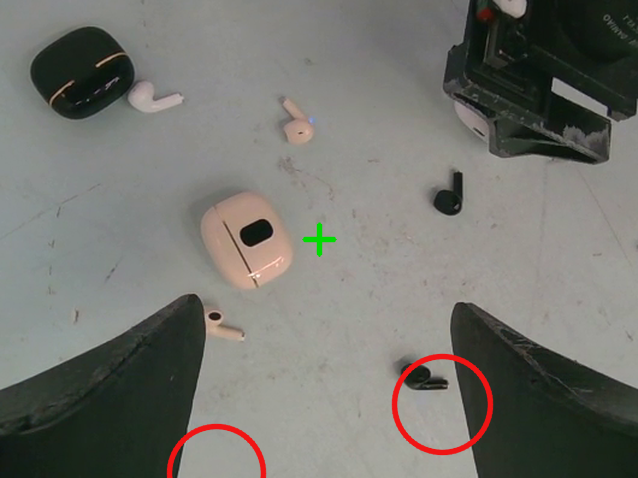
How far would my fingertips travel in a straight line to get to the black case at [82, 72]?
23.0 centimetres.
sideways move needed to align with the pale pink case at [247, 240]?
4.4 centimetres to the left.
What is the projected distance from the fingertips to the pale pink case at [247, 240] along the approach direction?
11.0 centimetres.
